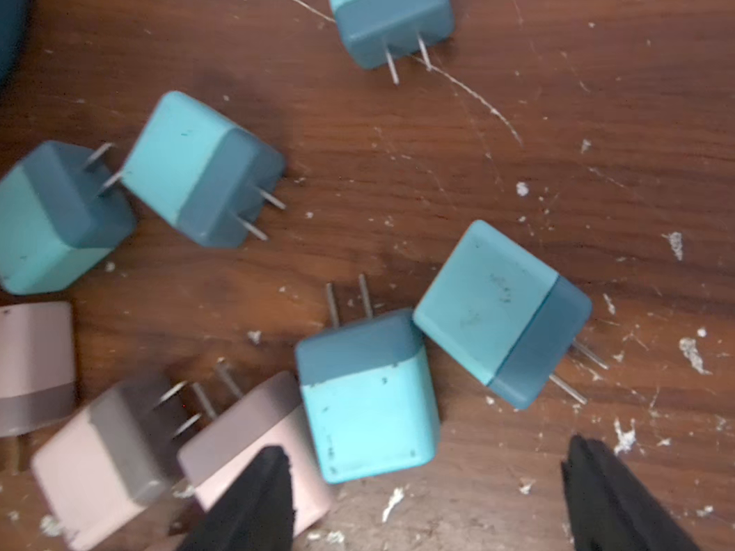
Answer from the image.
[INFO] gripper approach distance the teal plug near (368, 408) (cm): 5.2
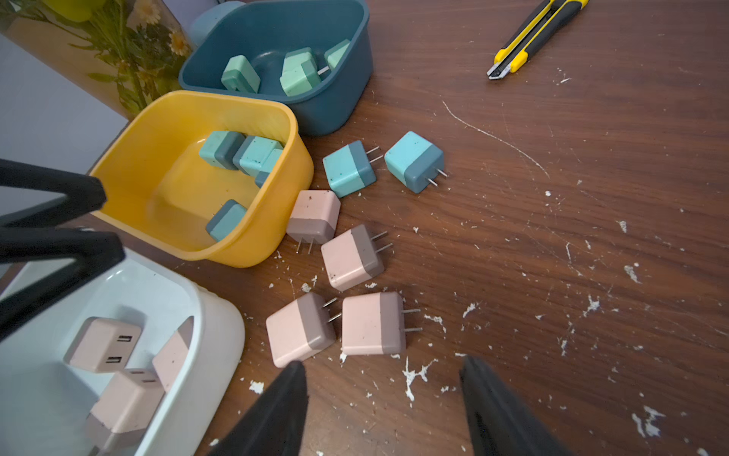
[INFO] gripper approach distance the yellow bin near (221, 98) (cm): 26.5
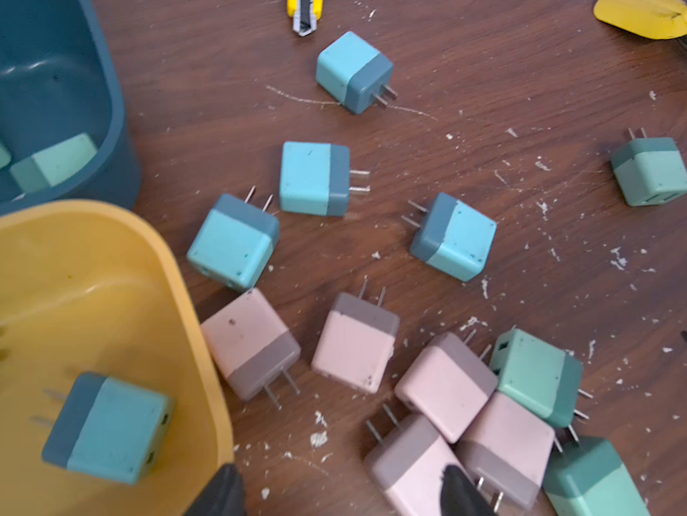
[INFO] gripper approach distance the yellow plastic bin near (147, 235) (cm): 9.6
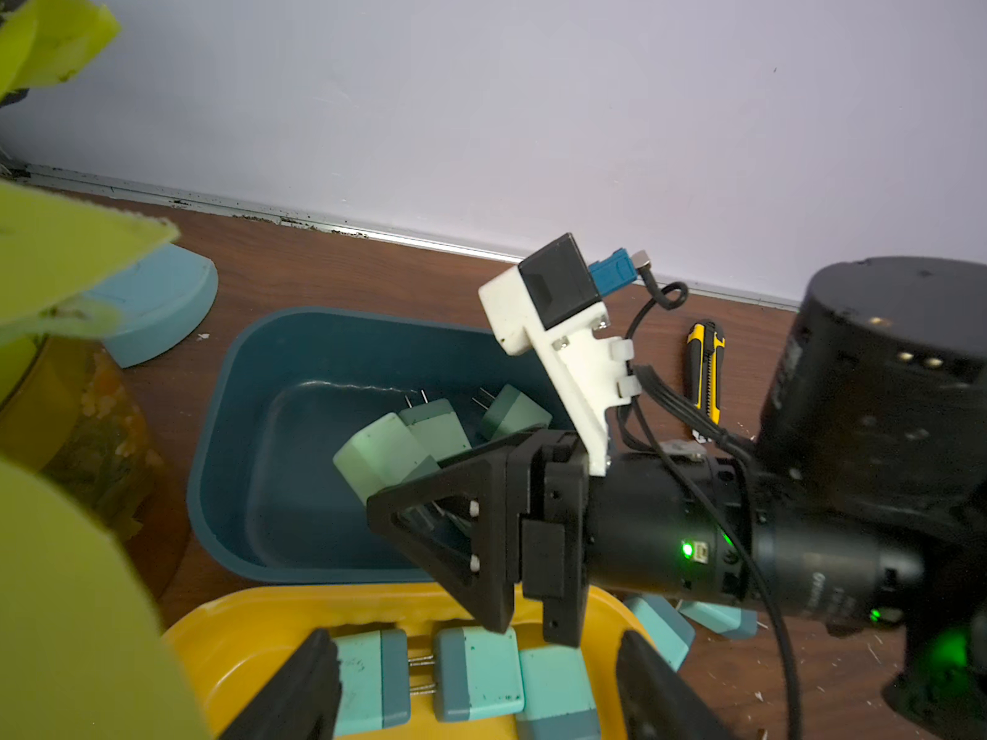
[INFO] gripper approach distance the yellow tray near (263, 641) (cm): 8.1
